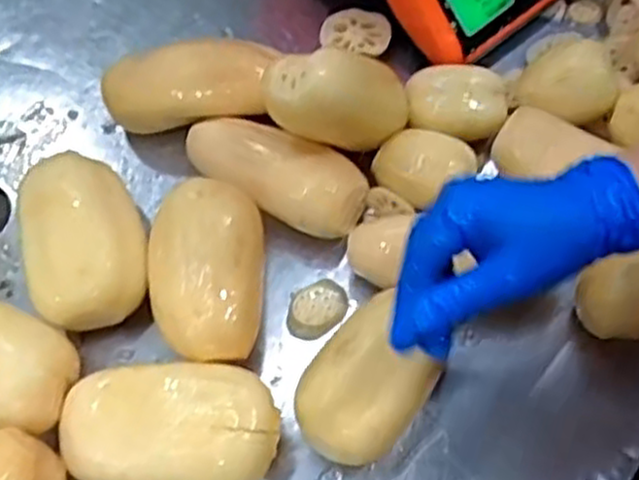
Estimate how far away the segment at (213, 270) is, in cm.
55.1
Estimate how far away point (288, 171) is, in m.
0.58
